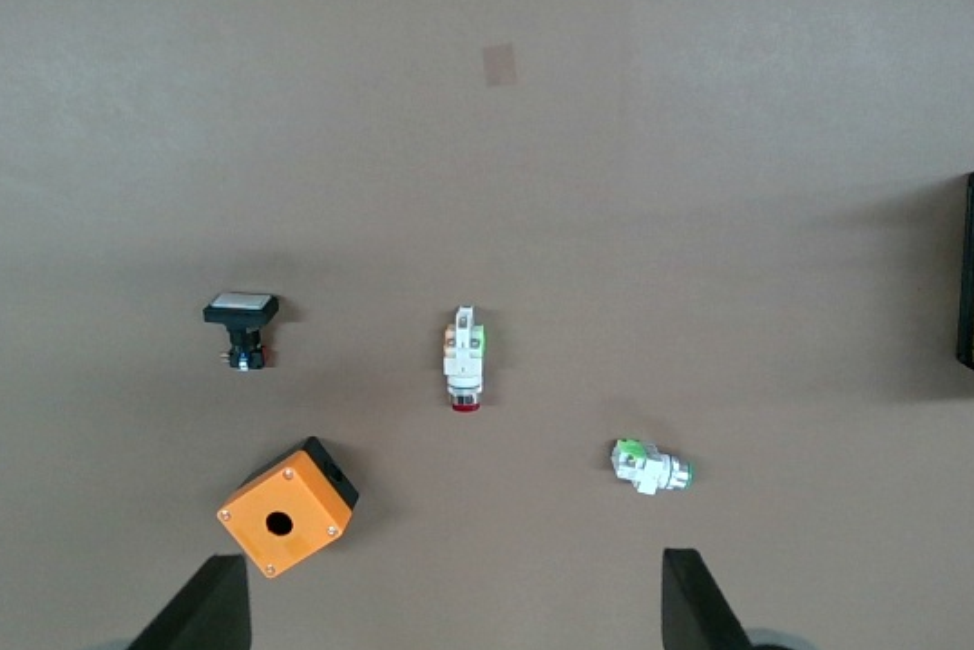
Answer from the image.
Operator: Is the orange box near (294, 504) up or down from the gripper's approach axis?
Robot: down
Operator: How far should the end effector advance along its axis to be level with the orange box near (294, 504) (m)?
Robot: 0.373 meters
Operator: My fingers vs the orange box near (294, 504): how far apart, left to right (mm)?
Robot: 154 millimeters to the left
